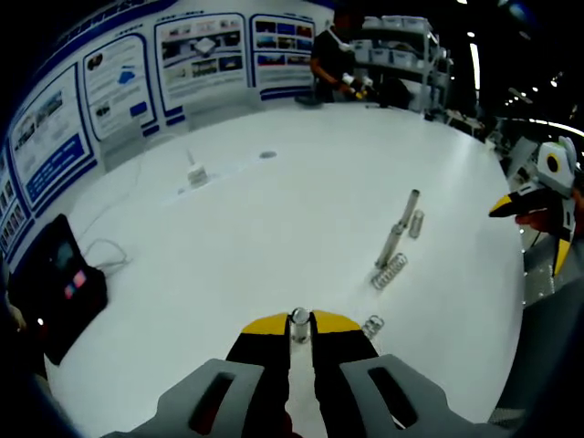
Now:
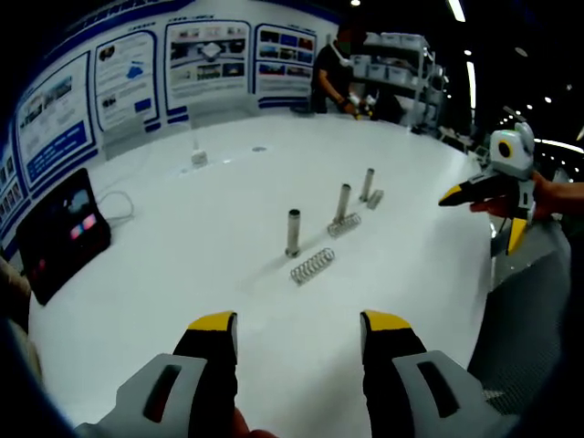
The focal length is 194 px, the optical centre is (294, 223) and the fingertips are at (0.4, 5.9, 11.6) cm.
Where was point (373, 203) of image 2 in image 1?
[416, 230]
